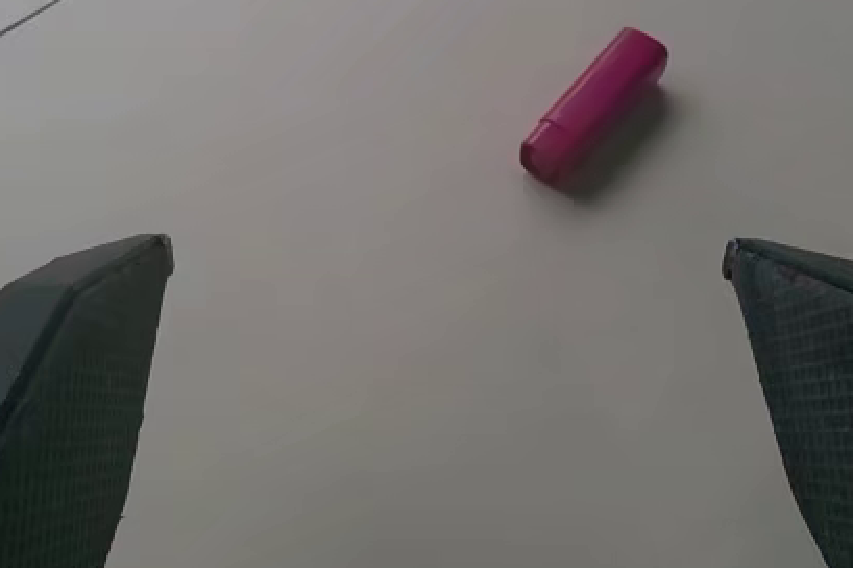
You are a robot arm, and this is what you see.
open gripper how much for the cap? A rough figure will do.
1 centimetre
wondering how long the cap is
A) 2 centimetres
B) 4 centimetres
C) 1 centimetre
B
